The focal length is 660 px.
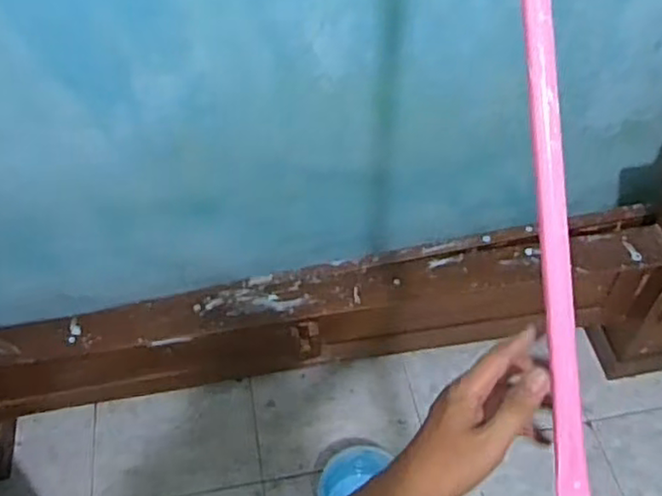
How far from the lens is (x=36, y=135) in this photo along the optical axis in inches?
46.75

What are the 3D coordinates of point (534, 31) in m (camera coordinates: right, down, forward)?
(0.144, -0.154, 0.469)

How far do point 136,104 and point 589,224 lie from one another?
1001mm

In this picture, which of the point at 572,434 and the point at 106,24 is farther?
the point at 106,24

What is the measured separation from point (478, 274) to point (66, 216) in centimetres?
84.2

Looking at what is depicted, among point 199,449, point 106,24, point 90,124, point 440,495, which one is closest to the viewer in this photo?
point 440,495

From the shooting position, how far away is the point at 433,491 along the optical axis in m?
0.47

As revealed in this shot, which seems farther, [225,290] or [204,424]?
[204,424]

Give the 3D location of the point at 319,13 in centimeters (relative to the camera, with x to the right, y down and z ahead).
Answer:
(-1.9, -38.0, 105.2)

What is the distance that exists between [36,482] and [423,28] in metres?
1.30

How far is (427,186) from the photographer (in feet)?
4.67

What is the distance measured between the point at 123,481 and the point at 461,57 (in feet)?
3.93

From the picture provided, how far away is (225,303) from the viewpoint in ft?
4.22

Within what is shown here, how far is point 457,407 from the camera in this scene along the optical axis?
490mm

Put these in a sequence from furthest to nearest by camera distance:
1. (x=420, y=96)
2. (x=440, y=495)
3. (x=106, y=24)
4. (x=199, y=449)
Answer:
(x=199, y=449) → (x=420, y=96) → (x=106, y=24) → (x=440, y=495)

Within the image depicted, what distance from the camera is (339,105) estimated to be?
1.20 m

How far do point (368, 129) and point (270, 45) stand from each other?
0.27m

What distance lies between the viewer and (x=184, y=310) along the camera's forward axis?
51.69 inches

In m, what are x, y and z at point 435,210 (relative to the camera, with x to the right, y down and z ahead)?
(0.233, -0.085, 1.485)

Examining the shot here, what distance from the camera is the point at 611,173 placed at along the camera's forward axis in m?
1.50

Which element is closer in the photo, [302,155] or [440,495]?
[440,495]

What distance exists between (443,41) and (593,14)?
286mm

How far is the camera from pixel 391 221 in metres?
1.50
